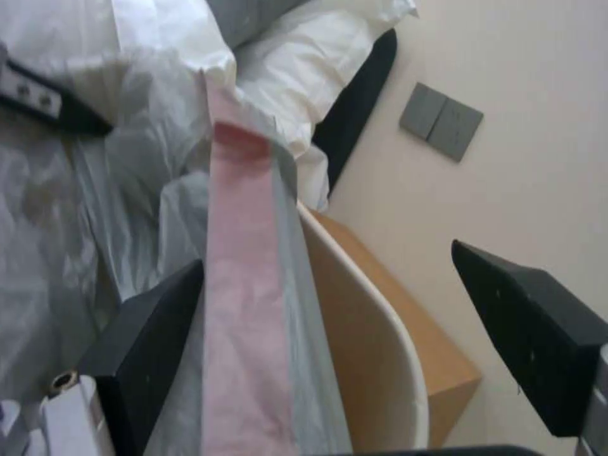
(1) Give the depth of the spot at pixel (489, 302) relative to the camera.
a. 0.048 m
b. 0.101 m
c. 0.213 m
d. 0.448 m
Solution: b. 0.101 m
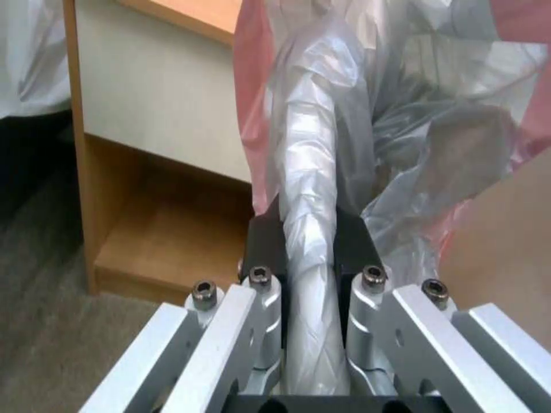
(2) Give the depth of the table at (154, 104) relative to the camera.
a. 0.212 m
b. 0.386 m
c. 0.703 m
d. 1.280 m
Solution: b. 0.386 m
